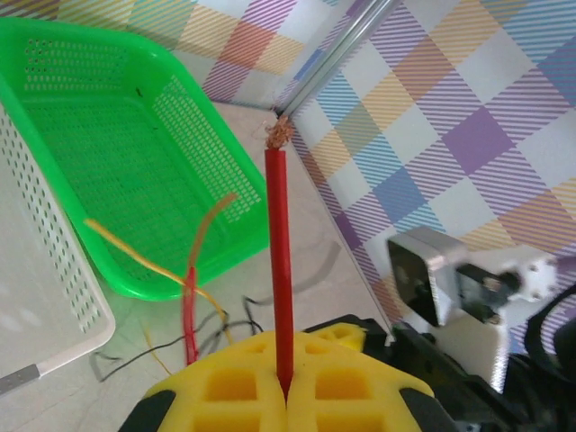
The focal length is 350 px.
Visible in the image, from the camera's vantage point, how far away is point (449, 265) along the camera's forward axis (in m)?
0.162

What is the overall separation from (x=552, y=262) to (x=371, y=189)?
62.3 cm

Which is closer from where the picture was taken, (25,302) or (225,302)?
(25,302)

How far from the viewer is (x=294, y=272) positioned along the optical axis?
605 mm

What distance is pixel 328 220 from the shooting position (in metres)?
0.744

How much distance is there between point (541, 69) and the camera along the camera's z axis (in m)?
0.547

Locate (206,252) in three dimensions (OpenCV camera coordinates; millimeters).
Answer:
(-110, 51, 508)

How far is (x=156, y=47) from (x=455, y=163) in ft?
1.799

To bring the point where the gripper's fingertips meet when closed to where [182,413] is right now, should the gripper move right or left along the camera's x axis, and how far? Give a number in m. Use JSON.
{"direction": "left", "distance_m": 0.017}

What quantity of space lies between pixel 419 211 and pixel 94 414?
61.7 cm

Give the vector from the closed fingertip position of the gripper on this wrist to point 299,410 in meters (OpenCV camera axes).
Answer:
(0.002, -0.003, -0.035)

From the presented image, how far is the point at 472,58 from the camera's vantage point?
0.610 metres

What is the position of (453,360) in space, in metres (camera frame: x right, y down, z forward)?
(0.090, 0.076, 0.185)

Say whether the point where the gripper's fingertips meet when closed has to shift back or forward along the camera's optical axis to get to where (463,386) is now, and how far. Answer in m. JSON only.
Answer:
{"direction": "forward", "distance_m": 0.076}

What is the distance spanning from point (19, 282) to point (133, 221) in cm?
14.4

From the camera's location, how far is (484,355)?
0.566 ft

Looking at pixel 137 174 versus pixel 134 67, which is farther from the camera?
pixel 134 67

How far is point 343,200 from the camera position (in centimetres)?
82.3

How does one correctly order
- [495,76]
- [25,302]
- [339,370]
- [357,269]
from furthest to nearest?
1. [357,269]
2. [495,76]
3. [25,302]
4. [339,370]

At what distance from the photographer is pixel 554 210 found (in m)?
0.555

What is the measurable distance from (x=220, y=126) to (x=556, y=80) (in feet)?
1.703

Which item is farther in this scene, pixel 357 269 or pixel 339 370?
pixel 357 269

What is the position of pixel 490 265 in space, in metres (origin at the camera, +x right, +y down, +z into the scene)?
(0.094, 0.022, 0.158)

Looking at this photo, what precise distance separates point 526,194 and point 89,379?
66.9cm

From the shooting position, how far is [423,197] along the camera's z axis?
695mm

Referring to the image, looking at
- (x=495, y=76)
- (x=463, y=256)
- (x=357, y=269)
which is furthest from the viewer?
(x=357, y=269)

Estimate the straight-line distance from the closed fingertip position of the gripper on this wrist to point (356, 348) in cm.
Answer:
12.8
